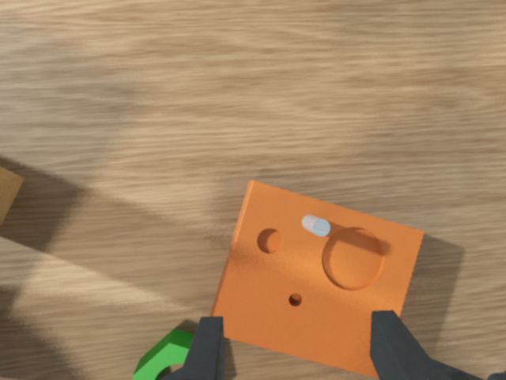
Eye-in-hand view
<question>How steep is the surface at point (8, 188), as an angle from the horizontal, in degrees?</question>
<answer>90°</answer>
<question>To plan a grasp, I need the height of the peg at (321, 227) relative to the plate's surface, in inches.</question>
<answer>1 inch</answer>
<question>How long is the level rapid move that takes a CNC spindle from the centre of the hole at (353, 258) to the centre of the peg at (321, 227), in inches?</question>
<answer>1 inch</answer>
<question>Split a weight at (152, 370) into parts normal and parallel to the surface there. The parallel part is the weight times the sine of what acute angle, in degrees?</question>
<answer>0°</answer>
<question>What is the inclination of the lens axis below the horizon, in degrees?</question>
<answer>85°</answer>
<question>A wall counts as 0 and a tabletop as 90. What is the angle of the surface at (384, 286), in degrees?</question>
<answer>90°</answer>
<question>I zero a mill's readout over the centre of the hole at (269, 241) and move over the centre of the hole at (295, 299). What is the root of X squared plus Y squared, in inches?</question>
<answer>1 inch</answer>
